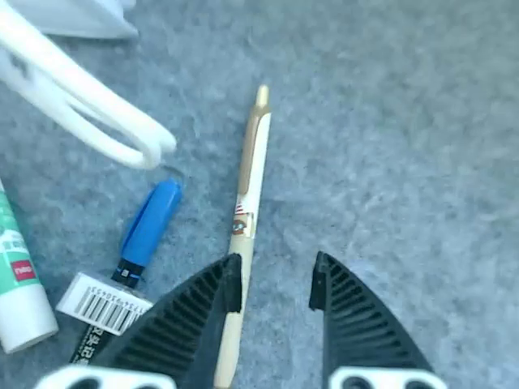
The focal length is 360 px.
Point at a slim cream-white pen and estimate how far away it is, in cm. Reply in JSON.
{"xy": [256, 135], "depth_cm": 17.7}
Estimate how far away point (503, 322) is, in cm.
16.9
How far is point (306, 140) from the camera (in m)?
0.18
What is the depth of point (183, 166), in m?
0.18
